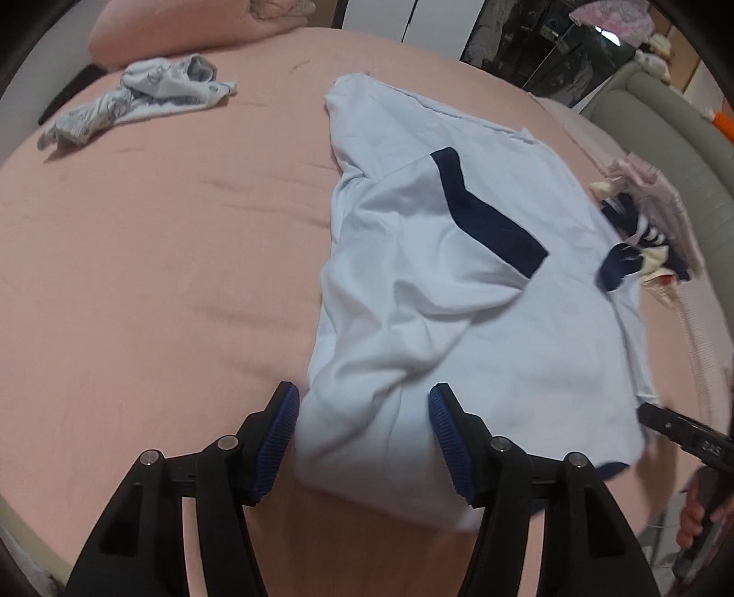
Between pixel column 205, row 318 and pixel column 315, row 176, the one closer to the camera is pixel column 205, row 318.
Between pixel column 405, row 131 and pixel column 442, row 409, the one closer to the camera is pixel column 442, row 409.
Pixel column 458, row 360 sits 4.9 inches from the camera.
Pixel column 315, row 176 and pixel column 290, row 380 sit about 5.4 inches from each other.
